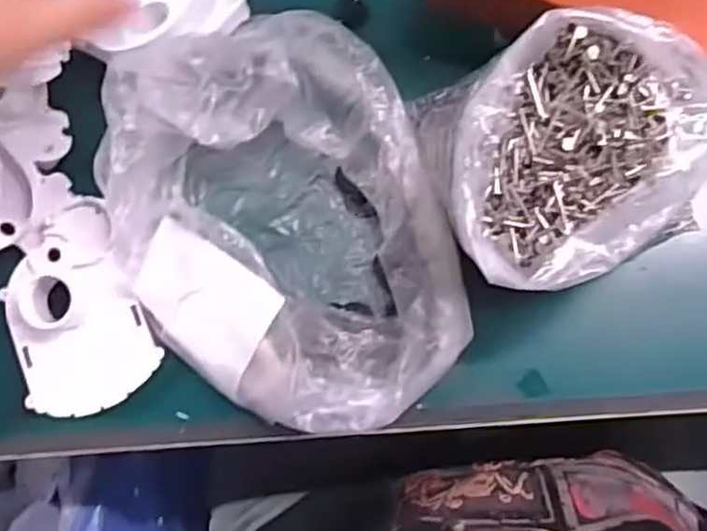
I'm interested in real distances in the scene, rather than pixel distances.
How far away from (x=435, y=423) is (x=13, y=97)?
10.97 inches

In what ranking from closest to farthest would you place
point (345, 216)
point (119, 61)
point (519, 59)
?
point (519, 59)
point (119, 61)
point (345, 216)

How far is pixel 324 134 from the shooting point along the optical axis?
1.212ft

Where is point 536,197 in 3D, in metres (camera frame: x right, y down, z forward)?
(0.076, -0.028, 0.298)

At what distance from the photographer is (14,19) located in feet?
0.82

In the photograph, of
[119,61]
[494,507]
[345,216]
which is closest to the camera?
[494,507]

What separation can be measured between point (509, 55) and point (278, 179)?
15.6cm

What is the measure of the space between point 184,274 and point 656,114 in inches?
9.07

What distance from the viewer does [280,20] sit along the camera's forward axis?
1.141 ft

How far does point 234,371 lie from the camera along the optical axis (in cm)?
35.7

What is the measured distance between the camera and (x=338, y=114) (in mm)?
367

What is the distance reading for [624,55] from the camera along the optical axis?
297 millimetres

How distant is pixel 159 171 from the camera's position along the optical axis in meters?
0.38

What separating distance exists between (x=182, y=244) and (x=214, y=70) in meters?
0.09

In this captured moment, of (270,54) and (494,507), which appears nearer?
(494,507)

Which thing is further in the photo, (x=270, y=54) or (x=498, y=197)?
(x=270, y=54)

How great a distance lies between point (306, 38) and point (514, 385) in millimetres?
200

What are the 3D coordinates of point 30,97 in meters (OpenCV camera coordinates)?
(-0.173, -0.090, 0.393)

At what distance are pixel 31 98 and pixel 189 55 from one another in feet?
0.38

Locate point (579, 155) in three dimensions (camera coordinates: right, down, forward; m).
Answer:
(0.094, -0.046, 0.295)

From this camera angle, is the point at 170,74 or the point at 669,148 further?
the point at 170,74

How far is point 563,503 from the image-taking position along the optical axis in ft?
1.01

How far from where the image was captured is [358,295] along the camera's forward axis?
0.38 m
